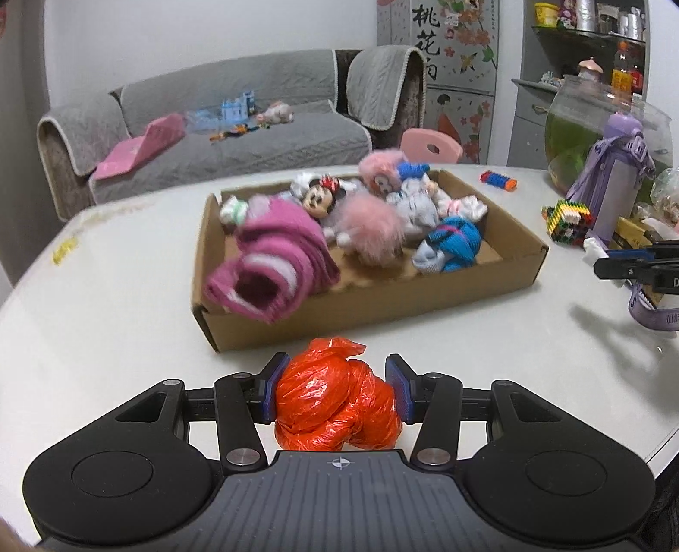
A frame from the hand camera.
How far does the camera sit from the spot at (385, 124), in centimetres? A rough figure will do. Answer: 111cm
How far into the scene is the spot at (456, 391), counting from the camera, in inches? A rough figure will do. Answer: 4in
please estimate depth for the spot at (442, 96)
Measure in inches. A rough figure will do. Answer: 50in
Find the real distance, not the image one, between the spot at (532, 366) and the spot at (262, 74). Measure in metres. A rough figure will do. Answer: 1.68m
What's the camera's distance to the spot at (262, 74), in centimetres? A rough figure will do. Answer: 137cm
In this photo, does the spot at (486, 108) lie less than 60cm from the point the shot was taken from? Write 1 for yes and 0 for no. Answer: 0
